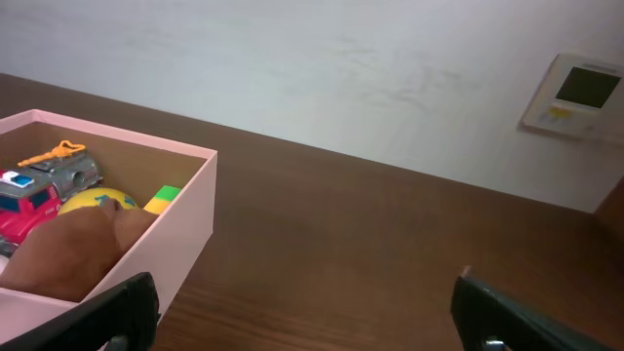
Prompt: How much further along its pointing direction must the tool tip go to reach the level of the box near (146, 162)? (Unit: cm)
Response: 22.5 centimeters.

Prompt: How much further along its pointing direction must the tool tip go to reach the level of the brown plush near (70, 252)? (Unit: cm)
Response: 8.7 centimeters.

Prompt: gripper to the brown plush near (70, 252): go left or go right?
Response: Left.

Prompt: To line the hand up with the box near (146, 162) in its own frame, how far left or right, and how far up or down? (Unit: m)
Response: 0.168 meters left, then 0.051 meters down.

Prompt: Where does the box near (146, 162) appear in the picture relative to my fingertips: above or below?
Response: Above.

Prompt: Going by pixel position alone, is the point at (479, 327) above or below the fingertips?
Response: Below.

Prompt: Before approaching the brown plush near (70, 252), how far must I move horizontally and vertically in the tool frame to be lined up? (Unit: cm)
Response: 15.1 centimeters left, then 5.6 centimeters down.

